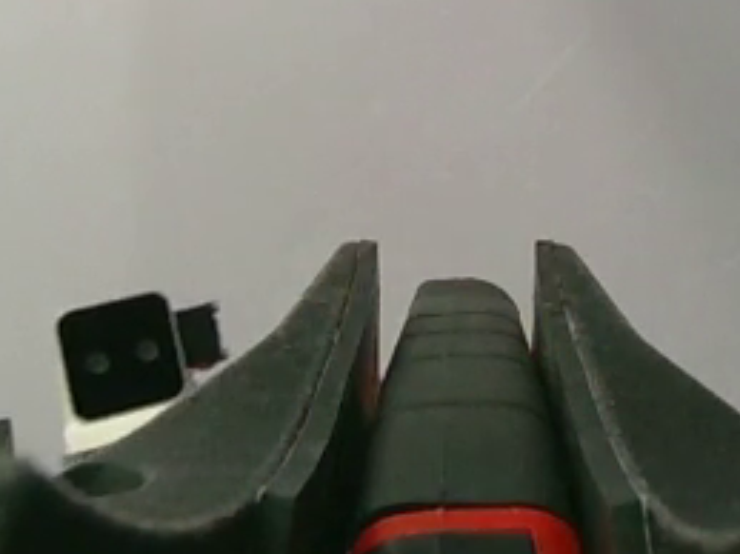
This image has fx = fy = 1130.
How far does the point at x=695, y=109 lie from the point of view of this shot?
79.1 centimetres
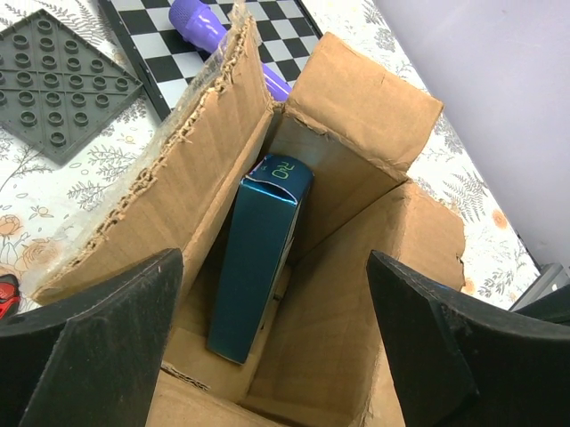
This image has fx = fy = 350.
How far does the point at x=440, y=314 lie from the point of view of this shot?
8.5 centimetres
